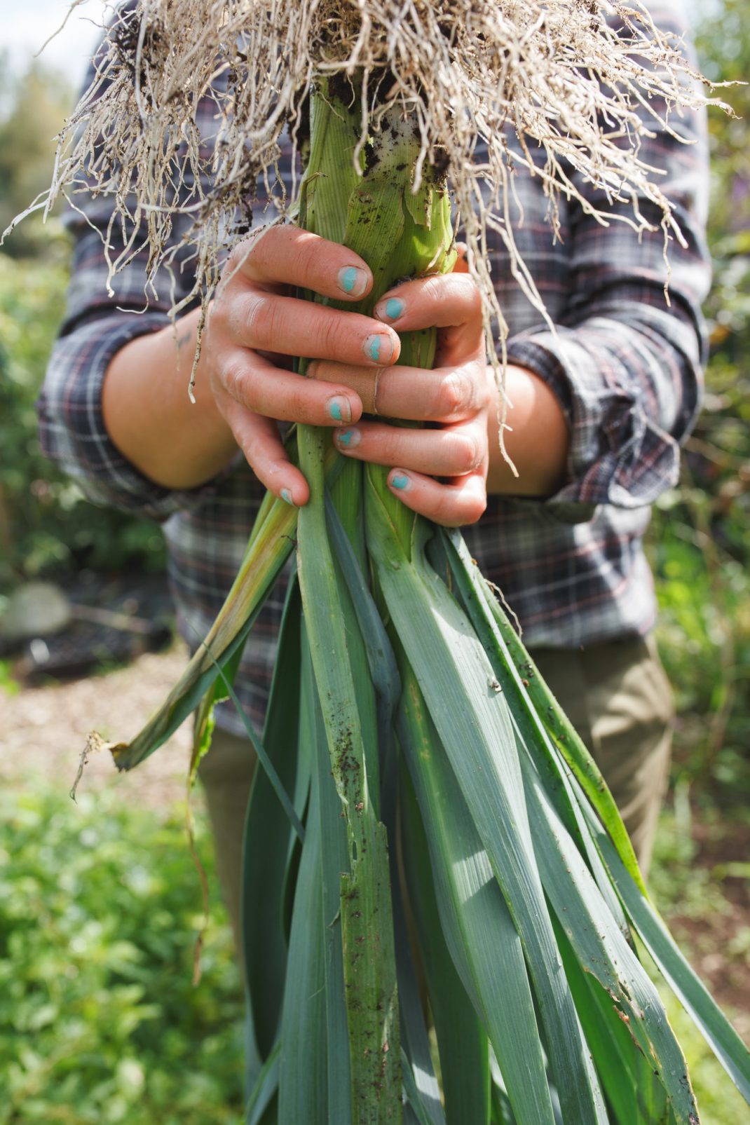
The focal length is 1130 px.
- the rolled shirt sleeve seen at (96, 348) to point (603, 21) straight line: 27 cm
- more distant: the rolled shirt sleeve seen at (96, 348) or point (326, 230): the rolled shirt sleeve seen at (96, 348)
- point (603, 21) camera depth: 38 cm
